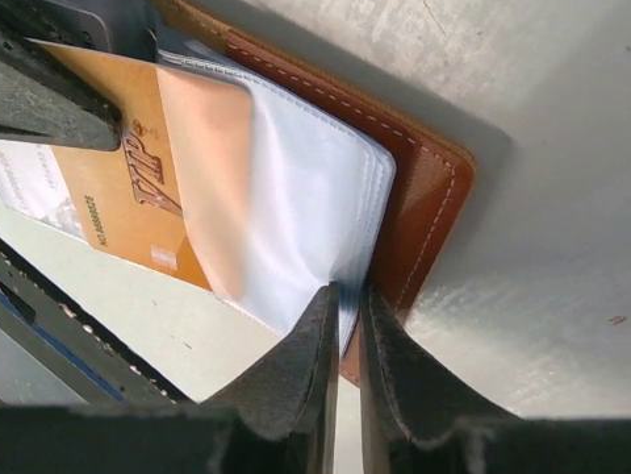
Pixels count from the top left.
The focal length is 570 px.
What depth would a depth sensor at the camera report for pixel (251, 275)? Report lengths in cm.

approximately 16.4cm

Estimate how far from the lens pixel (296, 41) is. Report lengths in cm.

approximately 11.5cm

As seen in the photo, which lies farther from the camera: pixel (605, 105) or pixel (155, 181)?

pixel (155, 181)

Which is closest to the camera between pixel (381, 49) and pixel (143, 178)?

pixel (381, 49)

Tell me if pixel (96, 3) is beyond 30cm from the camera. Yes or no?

no

